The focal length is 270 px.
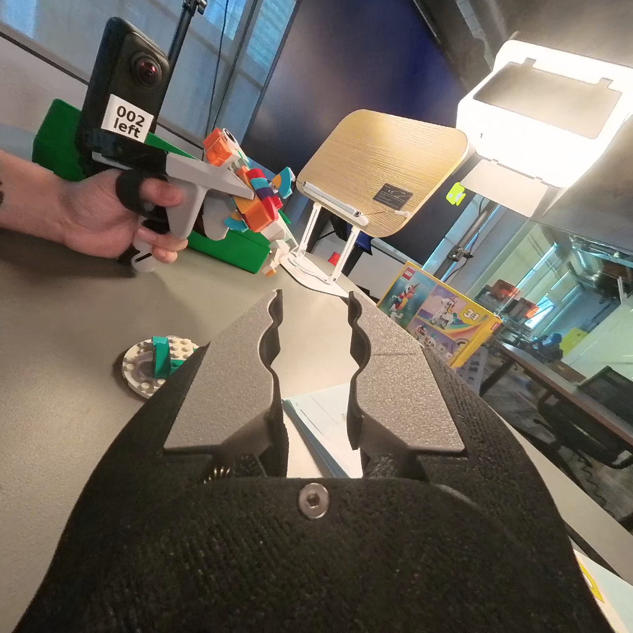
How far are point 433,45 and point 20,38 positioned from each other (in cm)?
252.9

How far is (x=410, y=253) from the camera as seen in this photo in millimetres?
2146

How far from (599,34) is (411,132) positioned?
330.5 cm

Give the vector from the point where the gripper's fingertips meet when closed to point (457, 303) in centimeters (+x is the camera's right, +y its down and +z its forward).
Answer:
(23.6, -0.8, 29.1)

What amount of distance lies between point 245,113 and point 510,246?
464.4cm

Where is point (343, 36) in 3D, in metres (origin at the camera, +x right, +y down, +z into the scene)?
(0.124, -1.273, 1.209)

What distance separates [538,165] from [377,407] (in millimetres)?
704

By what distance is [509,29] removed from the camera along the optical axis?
2.237 metres

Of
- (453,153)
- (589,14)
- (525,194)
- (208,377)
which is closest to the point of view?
(208,377)

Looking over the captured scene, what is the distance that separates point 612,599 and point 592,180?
561.8 cm

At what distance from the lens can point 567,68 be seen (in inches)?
14.71

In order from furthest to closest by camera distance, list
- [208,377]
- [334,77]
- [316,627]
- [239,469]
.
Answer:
[334,77] > [208,377] > [239,469] > [316,627]

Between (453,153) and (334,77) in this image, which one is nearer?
(453,153)

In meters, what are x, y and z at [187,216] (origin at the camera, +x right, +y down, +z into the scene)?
(-0.099, -0.077, 0.205)

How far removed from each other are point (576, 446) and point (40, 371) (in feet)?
9.878

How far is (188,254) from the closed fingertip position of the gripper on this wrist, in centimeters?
29.5

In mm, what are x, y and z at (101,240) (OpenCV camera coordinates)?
(-192, -68, 238)

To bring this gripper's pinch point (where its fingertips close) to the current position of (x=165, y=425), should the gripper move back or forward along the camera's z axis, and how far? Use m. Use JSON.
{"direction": "back", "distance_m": 0.085}

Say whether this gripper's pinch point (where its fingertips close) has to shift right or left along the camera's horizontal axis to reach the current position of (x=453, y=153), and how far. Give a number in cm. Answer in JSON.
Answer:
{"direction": "right", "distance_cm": 24.0}

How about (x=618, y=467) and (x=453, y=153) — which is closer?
(x=453, y=153)

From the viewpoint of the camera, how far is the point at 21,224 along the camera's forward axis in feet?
0.708

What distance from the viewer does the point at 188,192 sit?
19.8 centimetres

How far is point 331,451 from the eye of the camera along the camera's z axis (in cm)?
19.3

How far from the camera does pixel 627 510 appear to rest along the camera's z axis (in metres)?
2.491

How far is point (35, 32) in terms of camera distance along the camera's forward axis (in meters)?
1.710

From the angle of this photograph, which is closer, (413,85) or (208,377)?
(208,377)

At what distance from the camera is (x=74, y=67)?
1.848 metres
